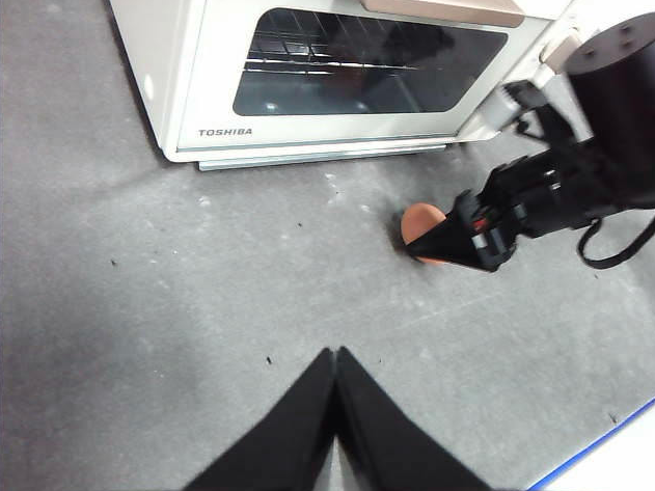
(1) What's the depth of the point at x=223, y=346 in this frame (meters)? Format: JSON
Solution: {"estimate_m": 0.324}
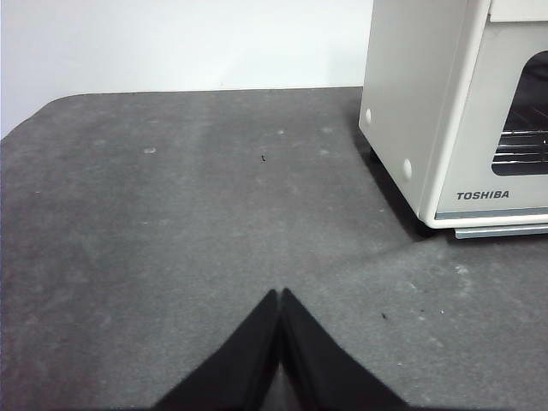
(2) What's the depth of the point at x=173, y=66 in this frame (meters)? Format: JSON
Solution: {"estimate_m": 0.676}
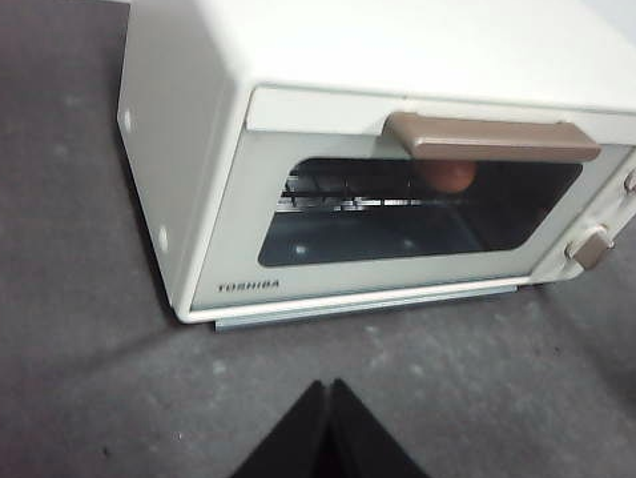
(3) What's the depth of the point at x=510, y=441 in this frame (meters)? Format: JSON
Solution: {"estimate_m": 0.425}
